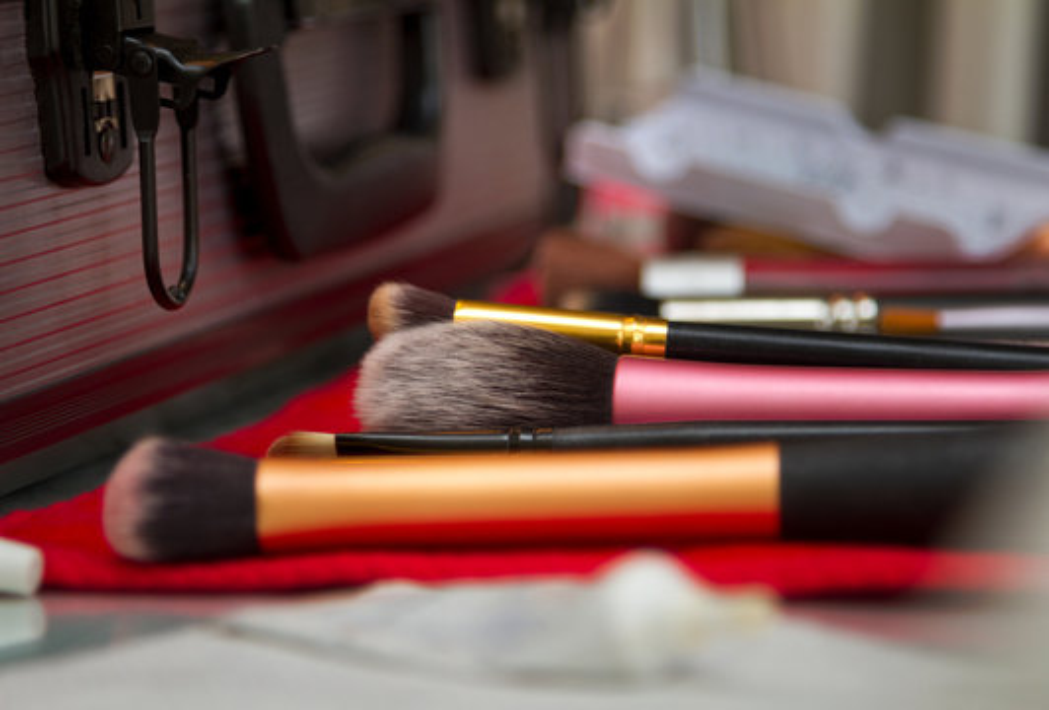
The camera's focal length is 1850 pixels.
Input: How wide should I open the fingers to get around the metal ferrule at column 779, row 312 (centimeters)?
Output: ~0.6 cm.
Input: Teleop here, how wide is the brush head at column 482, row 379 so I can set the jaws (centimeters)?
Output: ~1.8 cm.
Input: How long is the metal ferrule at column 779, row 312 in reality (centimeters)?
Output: ~4.9 cm.
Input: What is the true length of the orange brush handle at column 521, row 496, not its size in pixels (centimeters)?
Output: ~8.0 cm.
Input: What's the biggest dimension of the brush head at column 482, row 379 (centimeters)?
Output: ~4.4 cm.
